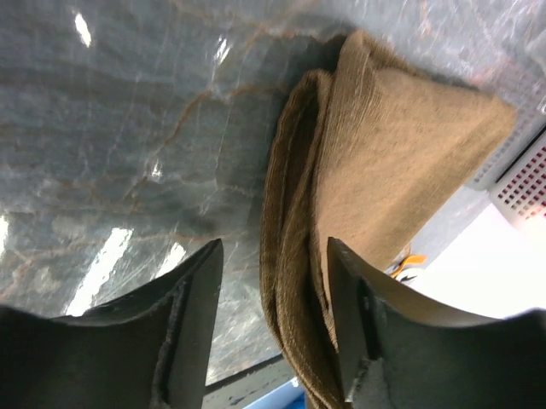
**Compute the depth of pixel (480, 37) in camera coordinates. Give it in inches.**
7.3in

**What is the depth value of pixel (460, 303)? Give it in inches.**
30.6in

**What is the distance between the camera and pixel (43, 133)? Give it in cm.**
8.1cm

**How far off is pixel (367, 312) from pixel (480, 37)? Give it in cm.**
18.4cm

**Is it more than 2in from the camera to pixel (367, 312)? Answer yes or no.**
Yes

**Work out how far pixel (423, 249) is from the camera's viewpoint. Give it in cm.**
56.3cm

